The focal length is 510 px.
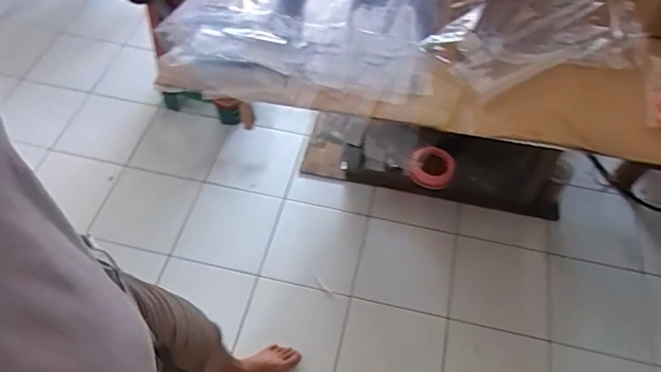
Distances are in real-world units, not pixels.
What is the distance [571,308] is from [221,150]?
1345 mm

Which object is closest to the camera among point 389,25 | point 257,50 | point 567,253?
point 257,50

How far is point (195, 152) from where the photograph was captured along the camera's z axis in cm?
197.3

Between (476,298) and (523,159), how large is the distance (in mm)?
493

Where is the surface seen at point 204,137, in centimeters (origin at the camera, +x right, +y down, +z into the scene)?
(-50.3, -19.3, 202.7)

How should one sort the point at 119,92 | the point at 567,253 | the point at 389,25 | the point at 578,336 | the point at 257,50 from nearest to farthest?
the point at 257,50 → the point at 389,25 → the point at 578,336 → the point at 567,253 → the point at 119,92

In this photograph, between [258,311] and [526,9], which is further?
[258,311]

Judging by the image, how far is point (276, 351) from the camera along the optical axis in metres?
1.48

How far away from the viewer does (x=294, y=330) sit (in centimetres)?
155.5

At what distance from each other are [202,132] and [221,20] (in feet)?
3.82

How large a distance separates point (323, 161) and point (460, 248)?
0.59 metres

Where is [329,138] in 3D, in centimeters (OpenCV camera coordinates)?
(-0.4, -17.8, 190.3)

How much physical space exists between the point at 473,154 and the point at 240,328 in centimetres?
96.4

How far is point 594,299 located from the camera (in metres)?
1.65

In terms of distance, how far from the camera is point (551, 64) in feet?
2.86

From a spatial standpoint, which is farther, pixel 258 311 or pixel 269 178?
pixel 269 178

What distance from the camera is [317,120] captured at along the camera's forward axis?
1903 mm

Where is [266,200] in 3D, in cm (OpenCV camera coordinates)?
(-23.0, 5.1, 183.5)

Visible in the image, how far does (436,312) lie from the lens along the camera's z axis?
165.8 centimetres

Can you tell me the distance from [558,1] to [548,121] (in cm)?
32.3

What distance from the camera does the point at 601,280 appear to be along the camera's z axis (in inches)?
66.39

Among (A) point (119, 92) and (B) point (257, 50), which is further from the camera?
(A) point (119, 92)

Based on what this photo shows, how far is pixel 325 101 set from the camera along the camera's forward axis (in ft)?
2.75
